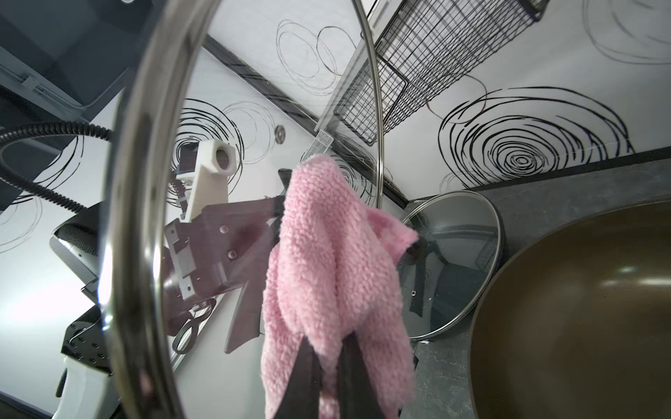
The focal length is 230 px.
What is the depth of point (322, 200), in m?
0.091
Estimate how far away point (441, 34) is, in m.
0.367
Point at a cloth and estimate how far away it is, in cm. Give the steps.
Pixel: (327, 254)
Opposite edges: (266, 286), (400, 289)
Apparent size = √((400 - 266)² + (289 - 286)²) = 134 px
Actual size ≈ 5.3 cm
Distance from the camera = focal length × actual size / apparent size = 230 × 5.3 / 134 = 9.1 cm
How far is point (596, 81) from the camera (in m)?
0.333
